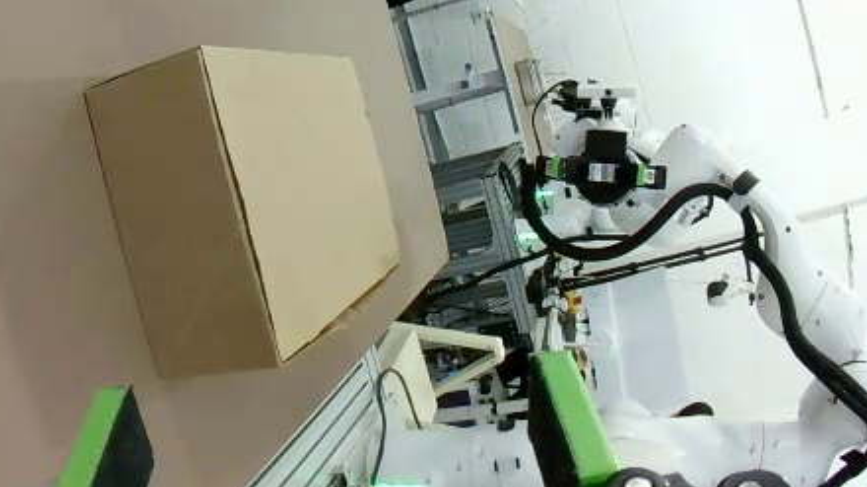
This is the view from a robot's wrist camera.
how wide would u say the box at pixel column 237, row 152 is
Report lengths in cm. 19 cm
